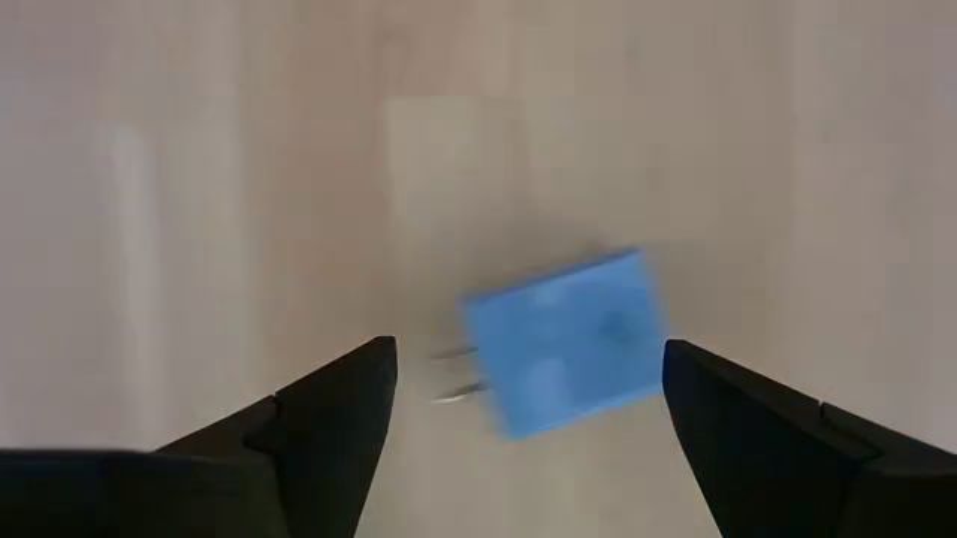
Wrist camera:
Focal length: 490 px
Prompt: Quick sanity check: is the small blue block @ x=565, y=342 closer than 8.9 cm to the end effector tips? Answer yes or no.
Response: Yes

